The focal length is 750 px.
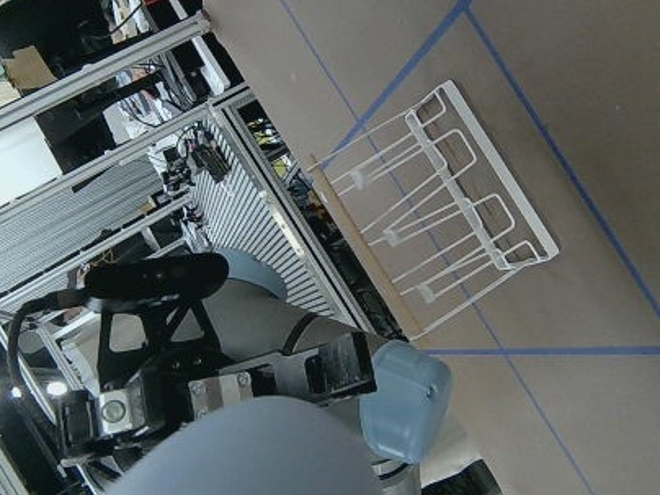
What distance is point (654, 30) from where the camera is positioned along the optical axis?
1.775 feet

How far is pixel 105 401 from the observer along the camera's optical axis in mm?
314

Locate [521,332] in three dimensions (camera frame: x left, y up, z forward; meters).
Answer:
(-0.261, -0.115, 1.026)

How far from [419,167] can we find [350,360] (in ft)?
2.260

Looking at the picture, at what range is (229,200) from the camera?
255.2 centimetres

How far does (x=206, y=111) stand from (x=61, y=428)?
6.111ft

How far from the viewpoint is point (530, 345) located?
1028 millimetres

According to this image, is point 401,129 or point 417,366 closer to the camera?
point 417,366

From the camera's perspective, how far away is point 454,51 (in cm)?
78.7

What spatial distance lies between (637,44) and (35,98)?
1.144 m

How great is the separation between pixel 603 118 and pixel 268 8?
0.694m

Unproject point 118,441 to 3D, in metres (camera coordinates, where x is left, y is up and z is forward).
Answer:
(0.088, -0.081, 0.320)

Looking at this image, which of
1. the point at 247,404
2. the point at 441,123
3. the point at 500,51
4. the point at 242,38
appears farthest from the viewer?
the point at 242,38

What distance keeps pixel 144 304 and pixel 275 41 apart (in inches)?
34.16

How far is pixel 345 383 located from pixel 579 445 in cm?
81.0

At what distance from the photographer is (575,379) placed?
96.5 cm

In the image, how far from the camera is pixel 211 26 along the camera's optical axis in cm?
150.7

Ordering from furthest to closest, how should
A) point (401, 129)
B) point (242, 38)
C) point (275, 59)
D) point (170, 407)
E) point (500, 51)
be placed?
point (242, 38)
point (275, 59)
point (401, 129)
point (500, 51)
point (170, 407)

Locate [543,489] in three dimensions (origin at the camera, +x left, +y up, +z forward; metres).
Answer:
(-0.365, -0.413, 1.299)

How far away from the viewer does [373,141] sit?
43.83 inches

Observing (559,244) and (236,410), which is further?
(559,244)

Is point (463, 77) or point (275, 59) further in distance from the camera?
point (275, 59)

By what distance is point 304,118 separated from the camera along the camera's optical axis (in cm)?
132.0
